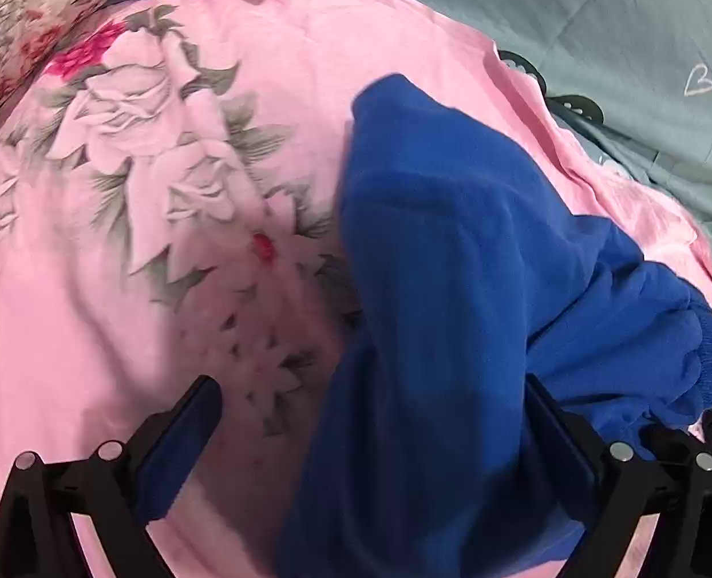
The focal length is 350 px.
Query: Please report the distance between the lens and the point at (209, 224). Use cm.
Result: In camera coordinates, the point at (209, 224) has a depth of 13.4 cm.
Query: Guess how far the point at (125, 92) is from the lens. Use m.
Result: The range from the camera to the point at (125, 92) is 0.138 m.
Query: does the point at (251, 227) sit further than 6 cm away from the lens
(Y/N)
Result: Y
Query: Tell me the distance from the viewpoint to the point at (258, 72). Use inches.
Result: Relative to the camera, the point at (258, 72) sits at a depth of 6.9 in.
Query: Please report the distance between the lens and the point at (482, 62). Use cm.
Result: The point at (482, 62) sits 23.1 cm from the camera.
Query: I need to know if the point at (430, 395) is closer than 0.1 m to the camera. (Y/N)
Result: Y
